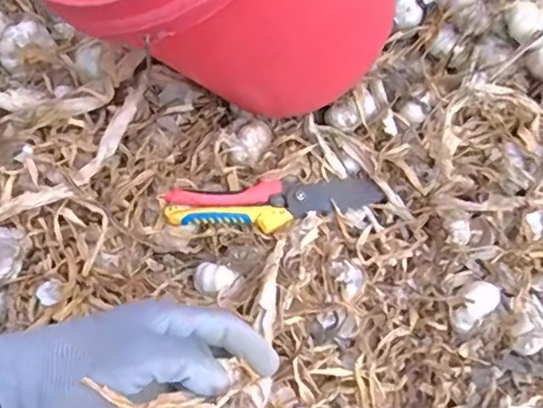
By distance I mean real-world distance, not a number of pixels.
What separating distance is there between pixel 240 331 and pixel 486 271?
1.040 feet

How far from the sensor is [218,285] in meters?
0.488

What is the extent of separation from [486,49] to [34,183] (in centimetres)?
46.0

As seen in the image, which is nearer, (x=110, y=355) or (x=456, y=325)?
(x=110, y=355)

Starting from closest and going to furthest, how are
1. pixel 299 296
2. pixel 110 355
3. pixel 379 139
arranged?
pixel 110 355 → pixel 299 296 → pixel 379 139

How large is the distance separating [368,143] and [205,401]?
324mm

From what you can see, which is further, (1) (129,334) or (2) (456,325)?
(2) (456,325)

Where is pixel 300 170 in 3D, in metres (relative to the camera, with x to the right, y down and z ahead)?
(0.029, -0.033, 0.552)

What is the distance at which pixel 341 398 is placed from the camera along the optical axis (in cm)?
54.0

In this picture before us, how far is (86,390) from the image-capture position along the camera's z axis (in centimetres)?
29.3

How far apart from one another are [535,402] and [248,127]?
0.396 meters

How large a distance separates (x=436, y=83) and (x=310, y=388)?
33.4 centimetres

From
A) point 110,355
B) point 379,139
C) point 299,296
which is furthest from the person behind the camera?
point 379,139

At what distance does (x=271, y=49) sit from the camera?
51.6 cm

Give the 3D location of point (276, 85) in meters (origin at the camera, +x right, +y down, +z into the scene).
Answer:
(0.005, -0.120, 0.553)

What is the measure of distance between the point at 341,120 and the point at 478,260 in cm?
19.7

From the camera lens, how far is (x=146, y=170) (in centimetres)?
52.6

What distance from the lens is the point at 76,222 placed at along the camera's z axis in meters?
0.485

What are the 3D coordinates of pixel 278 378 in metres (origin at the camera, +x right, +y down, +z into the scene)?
(0.006, 0.163, 0.511)

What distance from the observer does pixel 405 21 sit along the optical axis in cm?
55.2

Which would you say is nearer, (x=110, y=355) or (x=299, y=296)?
(x=110, y=355)

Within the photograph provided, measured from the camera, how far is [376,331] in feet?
1.795

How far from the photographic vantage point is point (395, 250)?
54.3 cm
